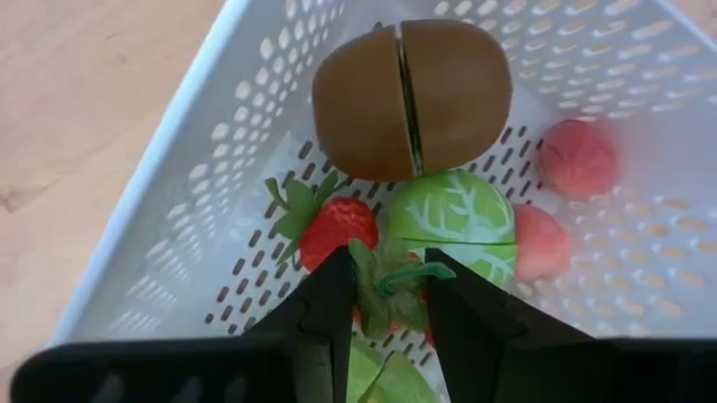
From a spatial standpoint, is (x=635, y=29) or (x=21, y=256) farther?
(x=21, y=256)

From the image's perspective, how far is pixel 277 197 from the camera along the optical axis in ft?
0.493

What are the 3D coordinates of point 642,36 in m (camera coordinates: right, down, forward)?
(0.081, -0.049, 0.104)

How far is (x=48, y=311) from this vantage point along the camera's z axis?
0.495 ft

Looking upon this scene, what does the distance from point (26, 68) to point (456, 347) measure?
0.175 meters

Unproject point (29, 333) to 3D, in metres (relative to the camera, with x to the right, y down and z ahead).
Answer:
(-0.140, 0.054, 0.152)

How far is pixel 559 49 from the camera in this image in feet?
0.415

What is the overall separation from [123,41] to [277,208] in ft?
0.279

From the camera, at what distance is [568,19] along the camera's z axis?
0.112 m

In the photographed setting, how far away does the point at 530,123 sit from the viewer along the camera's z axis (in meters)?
0.161

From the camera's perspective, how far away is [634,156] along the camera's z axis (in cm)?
14.3

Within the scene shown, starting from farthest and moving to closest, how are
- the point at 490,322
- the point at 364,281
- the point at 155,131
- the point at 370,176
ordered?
the point at 155,131 → the point at 370,176 → the point at 364,281 → the point at 490,322

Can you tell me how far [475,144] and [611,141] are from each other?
0.262ft

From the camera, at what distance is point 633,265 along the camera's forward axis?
134mm

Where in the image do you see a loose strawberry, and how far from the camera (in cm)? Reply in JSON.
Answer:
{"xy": [337, 228], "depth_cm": 14.0}

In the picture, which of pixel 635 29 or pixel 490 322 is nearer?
pixel 490 322

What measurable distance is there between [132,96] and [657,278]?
204mm

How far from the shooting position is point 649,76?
11.6 cm
